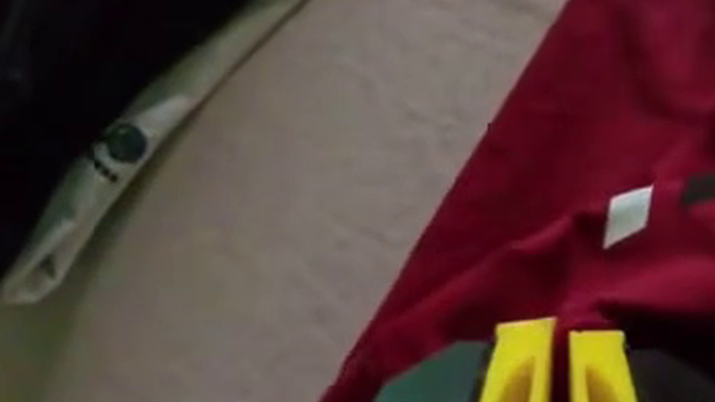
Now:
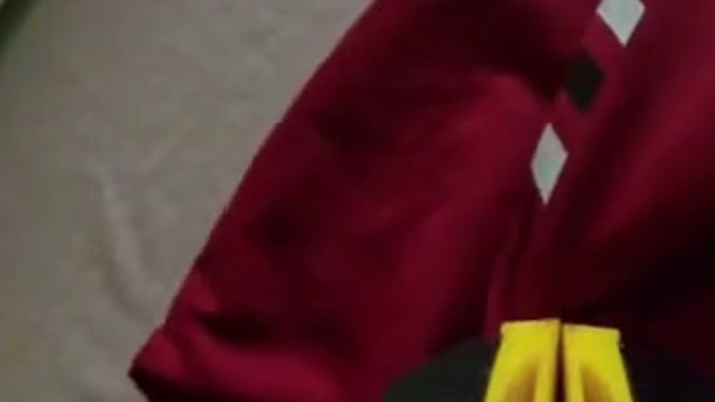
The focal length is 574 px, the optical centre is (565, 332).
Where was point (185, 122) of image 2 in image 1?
[265, 385]
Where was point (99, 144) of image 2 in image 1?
[190, 387]
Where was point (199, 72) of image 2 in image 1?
[275, 341]
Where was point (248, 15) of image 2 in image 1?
[314, 292]
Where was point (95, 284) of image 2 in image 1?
out of view
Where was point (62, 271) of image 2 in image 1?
out of view
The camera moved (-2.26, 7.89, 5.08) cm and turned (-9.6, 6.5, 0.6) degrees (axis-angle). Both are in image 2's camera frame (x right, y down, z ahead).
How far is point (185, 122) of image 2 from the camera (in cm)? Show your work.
In image 1: (265, 385)
Lens distortion: too large to triangulate
Estimated depth ≈ 21.7 cm
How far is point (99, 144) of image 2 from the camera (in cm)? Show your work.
In image 1: (190, 387)
Lens distortion: too large to triangulate
Estimated depth ≈ 21.7 cm
